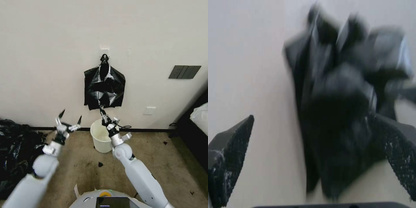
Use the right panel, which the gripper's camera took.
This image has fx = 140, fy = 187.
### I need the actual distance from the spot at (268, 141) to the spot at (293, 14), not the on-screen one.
10.1 inches

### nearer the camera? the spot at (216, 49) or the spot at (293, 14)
the spot at (216, 49)

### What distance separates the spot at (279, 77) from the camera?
13.8 inches

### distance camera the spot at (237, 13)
12.6 inches

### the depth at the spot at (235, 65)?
12.4 inches

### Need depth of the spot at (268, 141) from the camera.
13.6 inches

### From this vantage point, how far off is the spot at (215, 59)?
11.9 inches

